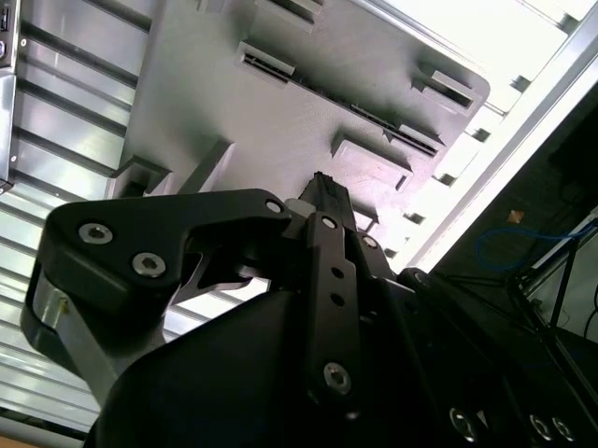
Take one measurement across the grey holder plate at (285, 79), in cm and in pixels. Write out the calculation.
Physical size ≈ 22.5 cm
Opposite edges: (141, 79), (467, 122)
Size in the image = √((467 − 141)² + (122 − 79)²) = 329 px
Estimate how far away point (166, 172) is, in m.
0.281
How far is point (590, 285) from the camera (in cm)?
117.0
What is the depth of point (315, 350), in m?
0.070
